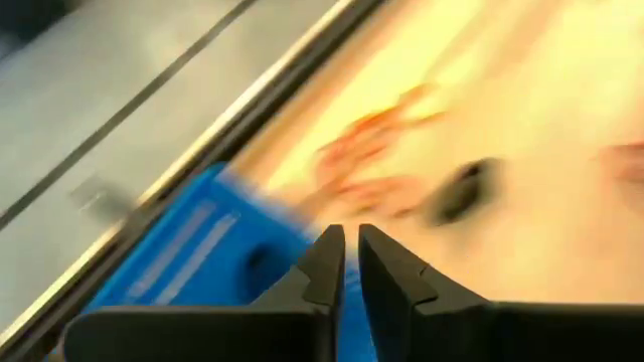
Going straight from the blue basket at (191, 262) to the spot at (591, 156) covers thirty centimetres.
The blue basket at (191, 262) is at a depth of twenty-three centimetres.
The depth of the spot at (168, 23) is one hundred seventy-six centimetres.
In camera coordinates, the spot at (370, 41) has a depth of thirty-one centimetres.
